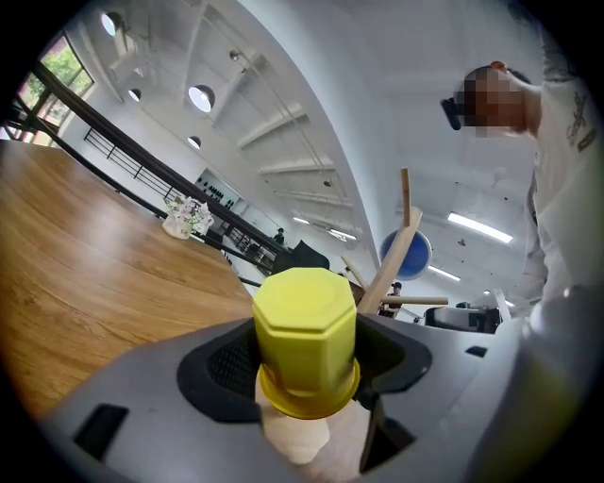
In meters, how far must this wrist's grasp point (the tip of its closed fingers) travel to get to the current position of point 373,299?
0.07

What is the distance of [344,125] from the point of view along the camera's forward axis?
122.0 cm

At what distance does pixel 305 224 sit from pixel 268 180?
2870mm

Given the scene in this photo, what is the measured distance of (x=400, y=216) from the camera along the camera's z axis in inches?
135.90

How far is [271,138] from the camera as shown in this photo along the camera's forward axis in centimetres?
384.9

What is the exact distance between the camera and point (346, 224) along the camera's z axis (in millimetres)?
5591

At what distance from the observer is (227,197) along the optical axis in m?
6.45

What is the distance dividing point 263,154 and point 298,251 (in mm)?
5340

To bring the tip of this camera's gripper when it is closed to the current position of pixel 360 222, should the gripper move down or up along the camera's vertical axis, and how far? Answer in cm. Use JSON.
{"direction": "up", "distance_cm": 44.0}

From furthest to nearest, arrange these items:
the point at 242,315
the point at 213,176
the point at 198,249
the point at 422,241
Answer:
1. the point at 213,176
2. the point at 198,249
3. the point at 242,315
4. the point at 422,241

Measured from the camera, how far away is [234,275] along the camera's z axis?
21.83 inches

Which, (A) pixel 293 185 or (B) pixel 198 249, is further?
(A) pixel 293 185

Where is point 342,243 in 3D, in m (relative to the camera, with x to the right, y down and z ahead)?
(1.717, 0.032, 6.194)

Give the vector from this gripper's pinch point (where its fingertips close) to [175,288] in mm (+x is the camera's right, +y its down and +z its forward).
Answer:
(-285, 44, 128)

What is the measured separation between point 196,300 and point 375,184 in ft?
8.22

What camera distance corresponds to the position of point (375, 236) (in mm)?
2783

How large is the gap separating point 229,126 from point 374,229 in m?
5.78

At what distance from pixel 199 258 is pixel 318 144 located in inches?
143.92

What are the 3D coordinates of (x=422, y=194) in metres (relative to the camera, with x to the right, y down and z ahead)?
(2.666, -1.090, 2.555)

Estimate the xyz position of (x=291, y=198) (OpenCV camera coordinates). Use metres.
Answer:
(-0.568, -2.050, 6.327)

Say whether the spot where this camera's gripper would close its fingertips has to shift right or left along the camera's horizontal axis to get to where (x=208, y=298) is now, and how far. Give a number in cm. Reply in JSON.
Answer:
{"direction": "left", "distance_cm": 24.1}

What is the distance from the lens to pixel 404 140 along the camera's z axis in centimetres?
190.6

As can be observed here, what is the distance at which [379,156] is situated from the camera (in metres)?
1.88

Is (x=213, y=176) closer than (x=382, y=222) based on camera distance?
No

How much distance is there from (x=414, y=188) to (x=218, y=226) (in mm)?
7225

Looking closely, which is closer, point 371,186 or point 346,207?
point 371,186

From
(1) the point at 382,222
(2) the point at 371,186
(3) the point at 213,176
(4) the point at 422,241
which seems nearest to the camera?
(4) the point at 422,241
